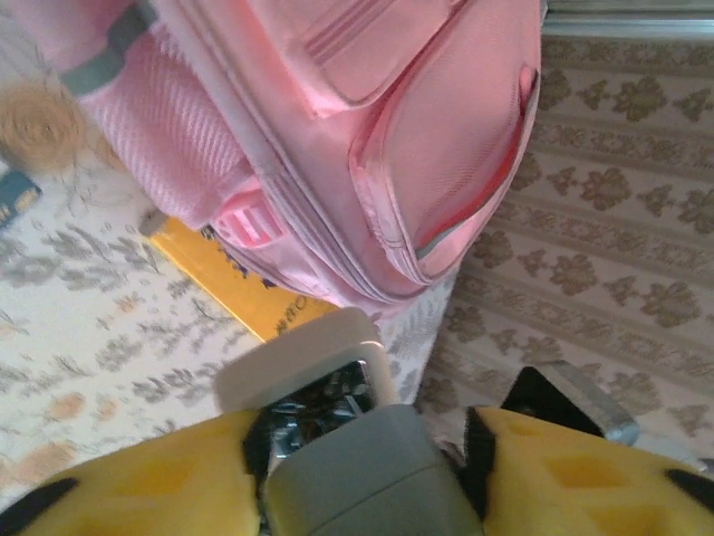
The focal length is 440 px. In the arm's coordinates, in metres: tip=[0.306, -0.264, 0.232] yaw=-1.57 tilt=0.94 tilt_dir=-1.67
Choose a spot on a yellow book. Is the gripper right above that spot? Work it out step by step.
Yellow book: pixel (229, 279)
Going straight down, the gripper lands at: (369, 427)
Gap right in the image ≈ 0.106 m, after correcting for the viewing angle (in raw pixels, the point is left of the landing spot)
Gap up in the image ≈ -0.088 m, after correcting for the viewing angle (in raw pixels, the point is above the landing spot)
Image right, in the arm's axes = (cos(yaw), sin(yaw)) = (cos(-1.57), sin(-1.57)) = (0.001, -1.000)
Image up, in the arm's axes = (-sin(yaw), cos(yaw)) = (1.000, 0.001)
Move = gap right × image right + gap up × image up = 0.106 × (0.001, -1.000) + (-0.088) × (1.000, 0.001) = (-0.088, -0.106) m
New position = tip + move = (0.306, -0.264) + (-0.088, -0.106) = (0.218, -0.370) m
Distance to move = √((-0.088)² + (-0.106)²) = 0.138 m
Lined up (within 0.02 m)? 0.138 ≥ 0.02, so no
